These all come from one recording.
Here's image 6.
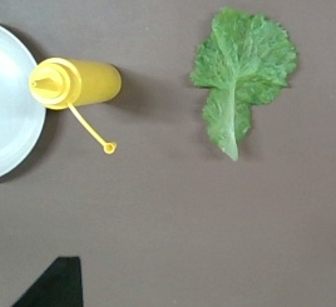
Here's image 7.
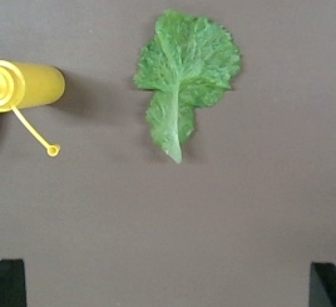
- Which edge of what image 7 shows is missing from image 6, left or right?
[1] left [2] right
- 2
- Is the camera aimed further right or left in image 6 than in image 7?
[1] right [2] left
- 2
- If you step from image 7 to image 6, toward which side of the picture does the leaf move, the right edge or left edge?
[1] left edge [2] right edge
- 2
